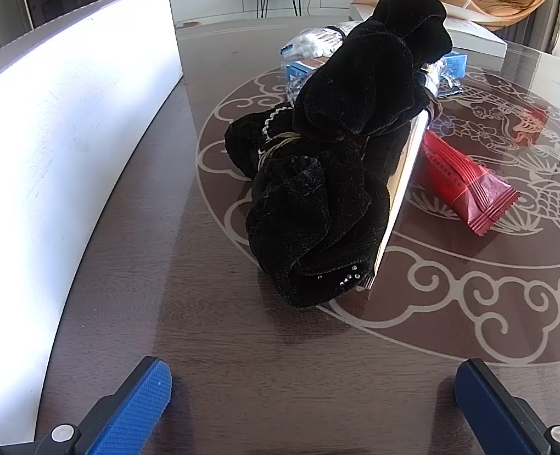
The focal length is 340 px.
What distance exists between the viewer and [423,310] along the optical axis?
0.122 m

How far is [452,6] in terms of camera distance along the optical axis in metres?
0.365

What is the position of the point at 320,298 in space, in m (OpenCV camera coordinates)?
(0.014, 0.025, 0.116)

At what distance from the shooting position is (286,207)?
0.352 ft

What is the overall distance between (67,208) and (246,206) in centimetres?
9.2

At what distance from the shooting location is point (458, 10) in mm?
373

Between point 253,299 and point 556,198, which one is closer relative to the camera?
point 253,299

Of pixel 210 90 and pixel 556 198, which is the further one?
pixel 210 90

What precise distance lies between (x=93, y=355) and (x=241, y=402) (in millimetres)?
68

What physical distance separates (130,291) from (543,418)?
18.0cm

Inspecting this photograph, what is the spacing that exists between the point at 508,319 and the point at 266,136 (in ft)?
0.437

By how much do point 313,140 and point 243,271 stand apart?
0.061m

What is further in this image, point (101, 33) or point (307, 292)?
point (101, 33)

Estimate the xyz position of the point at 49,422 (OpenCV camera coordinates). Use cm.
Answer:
(-9.9, 7.5, 9.8)

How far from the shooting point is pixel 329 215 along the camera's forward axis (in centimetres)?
10.5

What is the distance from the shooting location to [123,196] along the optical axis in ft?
0.605

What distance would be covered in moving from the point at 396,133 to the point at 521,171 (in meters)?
0.113

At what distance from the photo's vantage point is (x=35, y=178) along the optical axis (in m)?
0.118

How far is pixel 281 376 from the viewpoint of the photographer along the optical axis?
0.110 m

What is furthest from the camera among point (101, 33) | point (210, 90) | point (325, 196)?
point (210, 90)

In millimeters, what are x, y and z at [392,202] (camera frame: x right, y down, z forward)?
(45, -11, 132)

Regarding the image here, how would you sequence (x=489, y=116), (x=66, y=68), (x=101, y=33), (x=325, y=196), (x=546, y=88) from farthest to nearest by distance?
(x=546, y=88)
(x=489, y=116)
(x=101, y=33)
(x=66, y=68)
(x=325, y=196)

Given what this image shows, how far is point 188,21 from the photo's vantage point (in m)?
2.352
